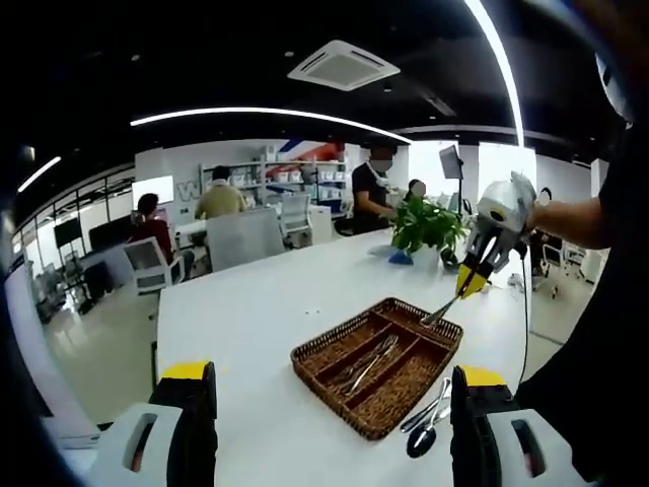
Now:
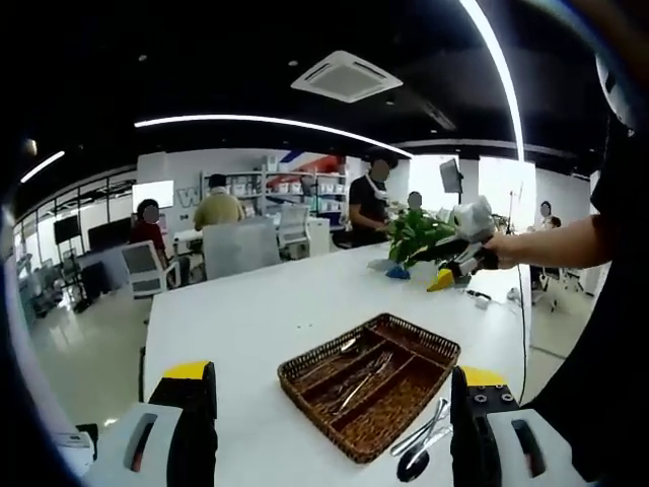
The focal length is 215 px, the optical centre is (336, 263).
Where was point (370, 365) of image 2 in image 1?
[378, 347]
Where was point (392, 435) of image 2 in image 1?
[402, 413]
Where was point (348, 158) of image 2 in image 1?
[347, 146]
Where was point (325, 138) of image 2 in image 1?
[323, 126]
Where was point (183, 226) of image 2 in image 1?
[183, 220]
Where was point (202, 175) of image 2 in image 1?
[201, 168]
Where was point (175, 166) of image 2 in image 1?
[174, 161]
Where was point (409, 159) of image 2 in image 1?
[408, 145]
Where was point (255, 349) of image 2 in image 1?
[266, 336]
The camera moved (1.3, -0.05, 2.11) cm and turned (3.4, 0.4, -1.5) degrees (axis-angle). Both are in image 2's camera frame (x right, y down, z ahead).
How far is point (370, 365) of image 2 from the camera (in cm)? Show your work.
Match in image 1: (378, 347)
Lens distortion: too large to triangulate
Estimated depth: about 44.4 cm
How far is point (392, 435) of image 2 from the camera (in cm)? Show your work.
Match in image 1: (402, 413)
Lens distortion: too large to triangulate
Estimated depth: about 24.5 cm
